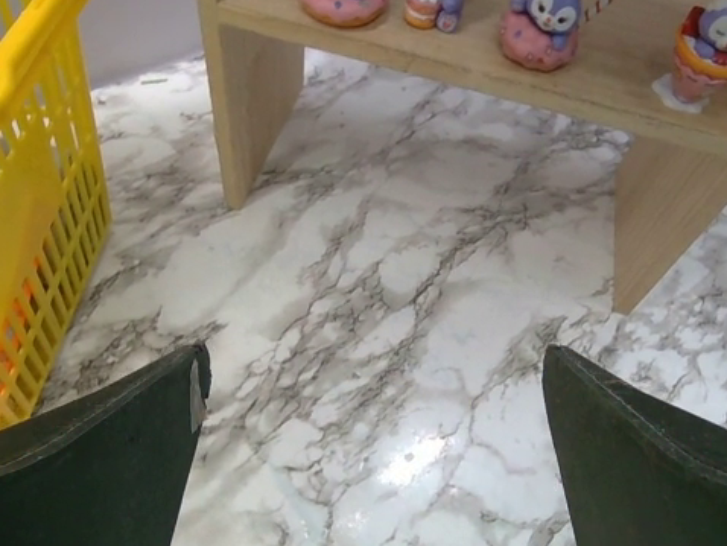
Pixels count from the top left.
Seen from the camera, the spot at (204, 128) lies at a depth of 64.4 centimetres.
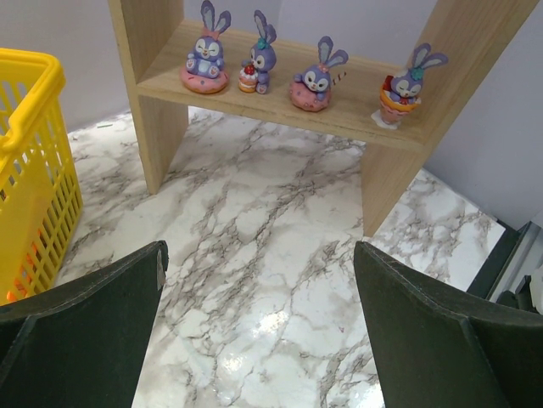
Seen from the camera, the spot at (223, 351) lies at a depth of 44.0 centimetres.
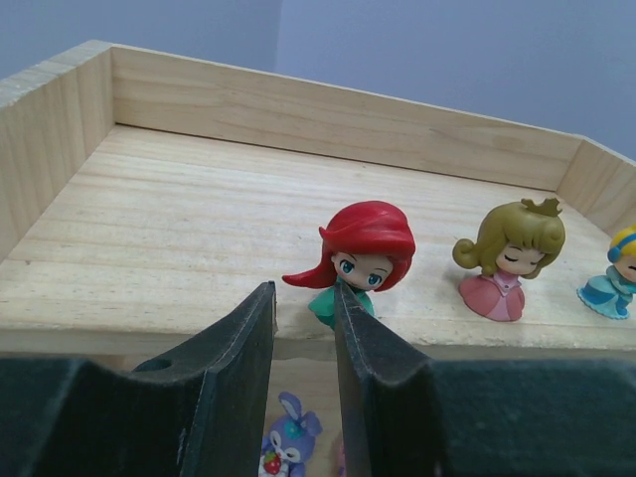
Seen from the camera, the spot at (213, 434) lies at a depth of 6.5 centimetres.
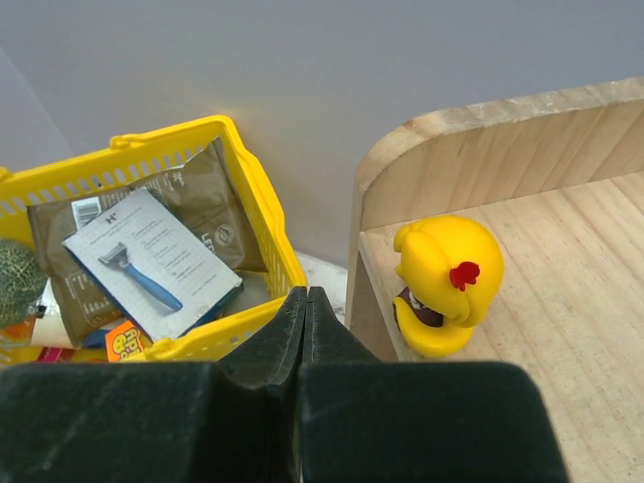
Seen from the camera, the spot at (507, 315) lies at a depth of 16.4 centimetres.
